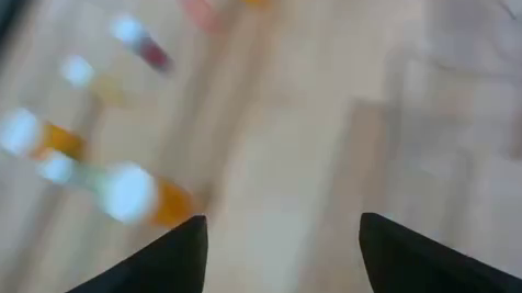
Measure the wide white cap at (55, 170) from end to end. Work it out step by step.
True size ≈ 2.6 cm
Opposite edges: (50, 180), (64, 153)
Size in pixels = sqrt((64 - 50)^2 + (180 - 153)^2) = 30 px
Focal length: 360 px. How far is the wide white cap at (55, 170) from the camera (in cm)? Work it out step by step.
Distance = focal length * true size / size in pixels = 360 * 2.6 / 30 = 31.2 cm
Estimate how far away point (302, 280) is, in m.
0.279
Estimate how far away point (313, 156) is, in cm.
30.6
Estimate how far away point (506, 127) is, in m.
0.263
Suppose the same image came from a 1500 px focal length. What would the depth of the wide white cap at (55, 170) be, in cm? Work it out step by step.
Distance = focal length * true size / size in pixels = 1500 * 2.6 / 30 = 130.0 cm
